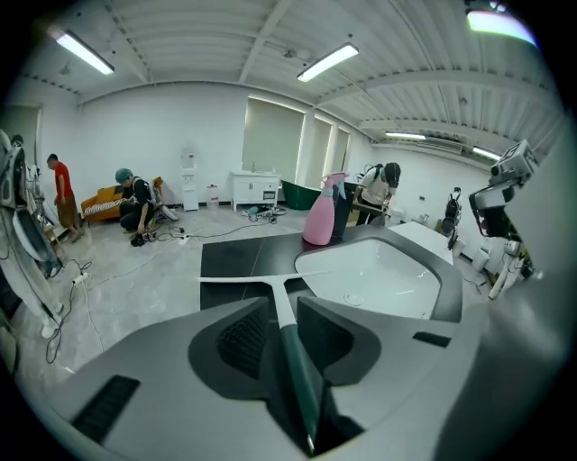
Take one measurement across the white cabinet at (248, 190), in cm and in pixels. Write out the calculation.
Physical size ≈ 99.0 cm
Endpoints: (231, 191), (277, 189)
Apparent size = √((277 - 231)² + (191 - 189)²) = 46 px
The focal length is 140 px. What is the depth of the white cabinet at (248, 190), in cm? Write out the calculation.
Distance from the camera = focal length · physical size / apparent size = 140 · 99.0 / 46 = 301.3 cm
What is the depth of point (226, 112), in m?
2.139
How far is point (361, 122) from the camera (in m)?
3.223
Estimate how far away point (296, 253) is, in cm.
33.0
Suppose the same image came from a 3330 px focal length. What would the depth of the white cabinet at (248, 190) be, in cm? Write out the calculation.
Distance from the camera = focal length · physical size / apparent size = 3330 · 99.0 / 46 = 7166.7 cm
